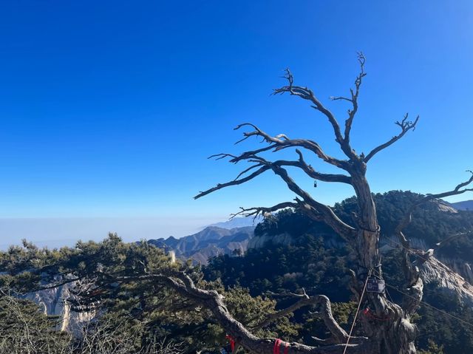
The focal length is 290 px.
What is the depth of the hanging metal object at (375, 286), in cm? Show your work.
Edge pixels: (366, 286), (385, 286)
Actual size ≈ 27.8 cm
Size in pixels = 385 - 366 = 19 px
Distance from the camera = focal length × actual size / size in pixels = 290 × 27.8 / 19 = 424.3 cm
